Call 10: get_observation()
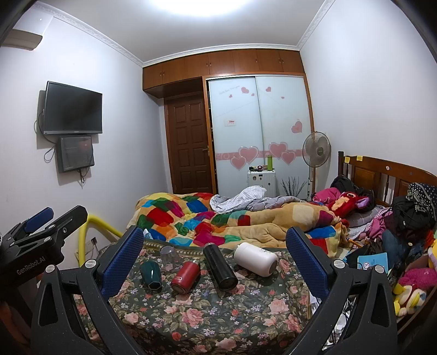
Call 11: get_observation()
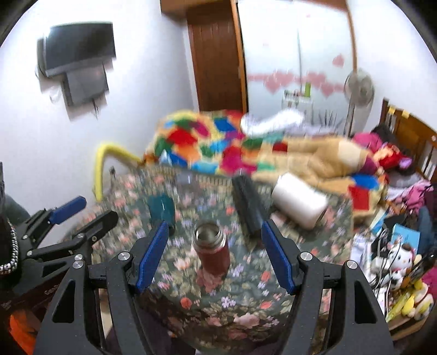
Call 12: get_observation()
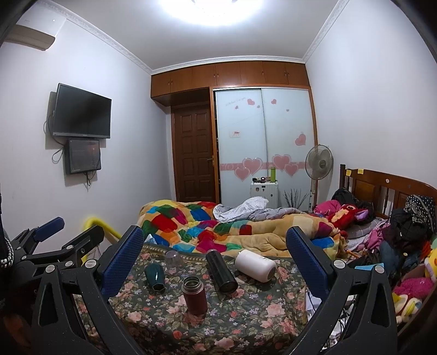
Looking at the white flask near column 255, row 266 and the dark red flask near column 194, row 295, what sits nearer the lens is the dark red flask.
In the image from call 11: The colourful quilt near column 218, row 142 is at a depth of 3.1 ft.
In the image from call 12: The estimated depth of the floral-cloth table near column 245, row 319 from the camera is 1.1 ft.
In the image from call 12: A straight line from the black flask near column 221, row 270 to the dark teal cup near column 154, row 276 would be 0.7 ft long.
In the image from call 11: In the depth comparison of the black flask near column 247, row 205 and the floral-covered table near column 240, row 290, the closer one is the floral-covered table.
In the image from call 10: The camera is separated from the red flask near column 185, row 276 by 1.4 ft.
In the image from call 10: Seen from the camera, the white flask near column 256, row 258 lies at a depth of 1.5 ft.
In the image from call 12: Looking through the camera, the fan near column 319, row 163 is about 5.4 ft away.
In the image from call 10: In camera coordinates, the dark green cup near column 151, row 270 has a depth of 1.5 ft.
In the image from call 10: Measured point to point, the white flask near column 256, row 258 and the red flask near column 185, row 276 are 0.7 ft apart.
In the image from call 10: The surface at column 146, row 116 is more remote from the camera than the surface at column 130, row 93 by 1.7 ft.
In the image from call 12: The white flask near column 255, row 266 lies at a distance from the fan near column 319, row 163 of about 5.4 ft.
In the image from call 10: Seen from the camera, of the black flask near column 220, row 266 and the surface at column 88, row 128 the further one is the surface at column 88, row 128.
